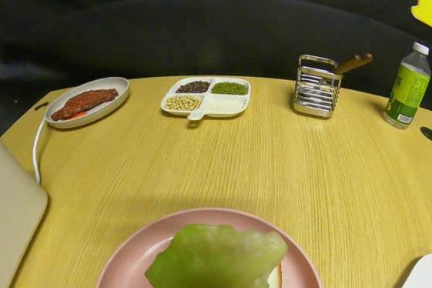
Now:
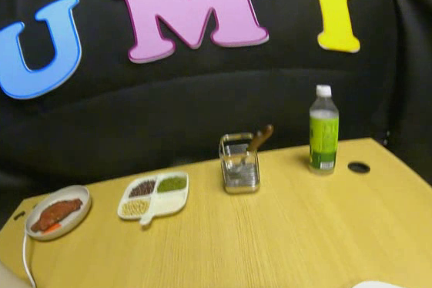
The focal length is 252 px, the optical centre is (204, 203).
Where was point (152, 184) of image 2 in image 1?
[206, 84]
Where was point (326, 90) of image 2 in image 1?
[423, 48]
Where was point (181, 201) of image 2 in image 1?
[240, 106]
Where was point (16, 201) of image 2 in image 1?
[42, 93]
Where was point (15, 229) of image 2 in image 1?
[33, 118]
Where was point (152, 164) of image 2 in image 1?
[209, 69]
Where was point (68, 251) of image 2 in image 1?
[90, 145]
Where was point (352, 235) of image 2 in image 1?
[423, 196]
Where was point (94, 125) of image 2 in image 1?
[153, 20]
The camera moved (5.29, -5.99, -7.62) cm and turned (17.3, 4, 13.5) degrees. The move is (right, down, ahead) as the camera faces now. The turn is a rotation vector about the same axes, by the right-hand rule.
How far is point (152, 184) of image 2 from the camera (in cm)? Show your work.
Same point in image 1: (206, 84)
Lens distortion: too large to triangulate
Depth ~ 60.3 cm
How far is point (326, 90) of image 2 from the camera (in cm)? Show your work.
Same point in image 1: (423, 48)
Lens distortion: too large to triangulate
Depth ~ 40.5 cm
